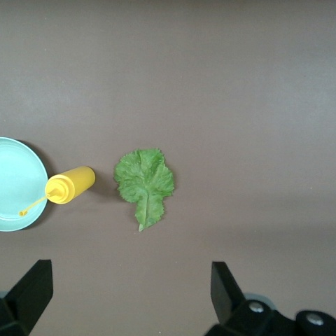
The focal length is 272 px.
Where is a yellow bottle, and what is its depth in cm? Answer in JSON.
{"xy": [70, 185], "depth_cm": 42.8}
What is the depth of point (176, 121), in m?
0.542
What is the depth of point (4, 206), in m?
0.585
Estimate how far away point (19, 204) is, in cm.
58.2
